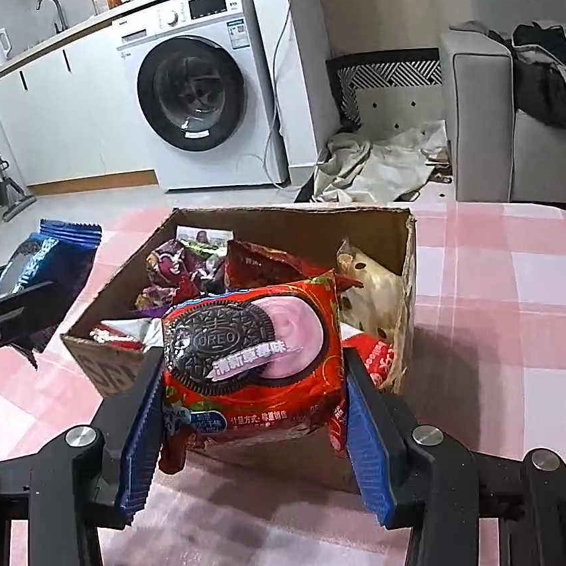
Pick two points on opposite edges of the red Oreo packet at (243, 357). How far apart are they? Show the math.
True size ≈ 4.2 cm
Endpoints: (230, 293), (261, 440)
Apparent size = sqrt((261 - 230)^2 + (440 - 293)^2) = 150 px
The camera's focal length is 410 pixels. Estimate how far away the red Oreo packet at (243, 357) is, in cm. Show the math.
Distance from the camera = focal length * true size / apparent size = 410 * 4.2 / 150 = 11.5 cm
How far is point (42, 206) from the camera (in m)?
2.63
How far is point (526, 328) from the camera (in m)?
0.33
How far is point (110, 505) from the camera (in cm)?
6.3
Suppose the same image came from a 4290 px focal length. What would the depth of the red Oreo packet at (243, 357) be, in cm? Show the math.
Distance from the camera = focal length * true size / apparent size = 4290 * 4.2 / 150 = 120.1 cm
